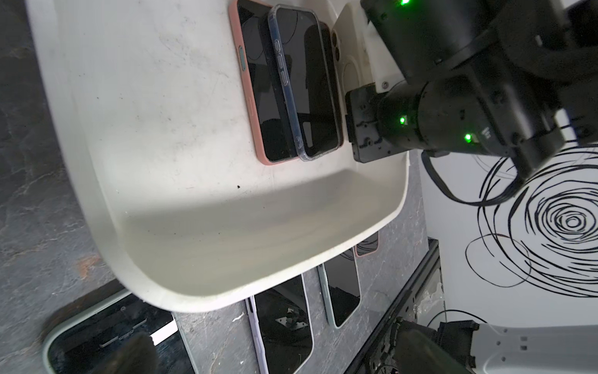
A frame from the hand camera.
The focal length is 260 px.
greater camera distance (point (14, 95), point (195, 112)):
Point (195, 112)
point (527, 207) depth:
0.579 meters
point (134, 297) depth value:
0.167 meters
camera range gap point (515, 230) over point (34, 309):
0.466 meters
